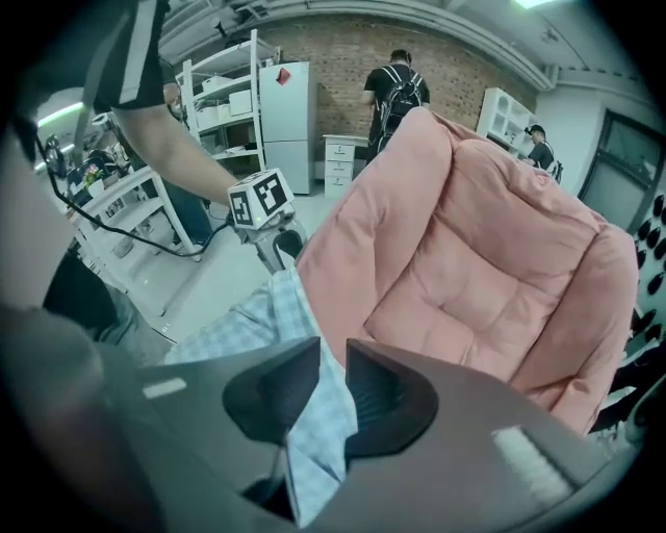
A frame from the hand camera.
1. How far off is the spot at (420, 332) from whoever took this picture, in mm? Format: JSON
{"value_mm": 298}
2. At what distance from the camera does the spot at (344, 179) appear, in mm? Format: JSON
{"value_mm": 1727}
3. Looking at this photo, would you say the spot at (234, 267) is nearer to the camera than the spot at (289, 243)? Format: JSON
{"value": false}
